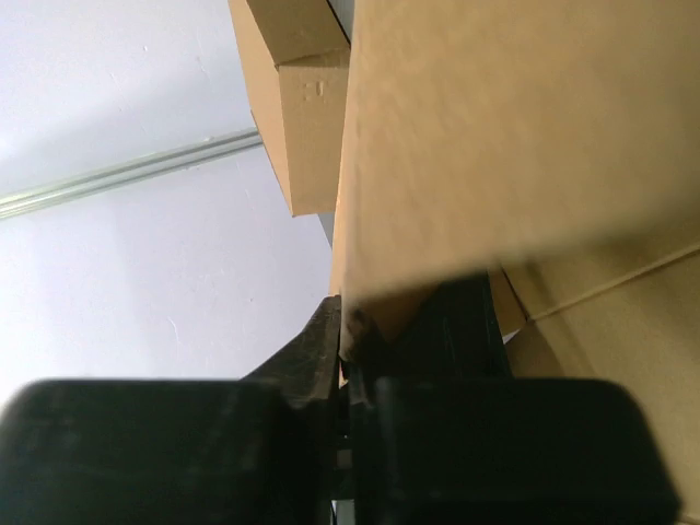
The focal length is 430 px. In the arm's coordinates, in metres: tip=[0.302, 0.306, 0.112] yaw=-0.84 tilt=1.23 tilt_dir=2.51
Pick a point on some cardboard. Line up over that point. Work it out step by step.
Cardboard: at (292, 43)
Where the gripper would land: (558, 241)
Offset right in the image ≈ -0.240 m
Offset up in the image ≈ -0.063 m, after correcting for the viewing angle (in raw pixels, the point is above the landing spot)
Image right, in the arm's axes = (cos(yaw), sin(yaw)) = (cos(-0.84), sin(-0.84)) = (0.667, -0.745)
Image up, in the arm's axes = (-sin(yaw), cos(yaw)) = (0.745, 0.667)
Move = offset right · image right + offset up · image up = -0.240 · (0.667, -0.745) + (-0.063) · (0.745, 0.667) = (-0.207, 0.137) m
Goal = tip + move = (0.302, 0.306) + (-0.207, 0.137) = (0.095, 0.443) m
Distance to move = √((-0.207)² + 0.137²) = 0.248 m
Lined up to begin with (within 0.02 m)? 0.248 ≥ 0.02, so no
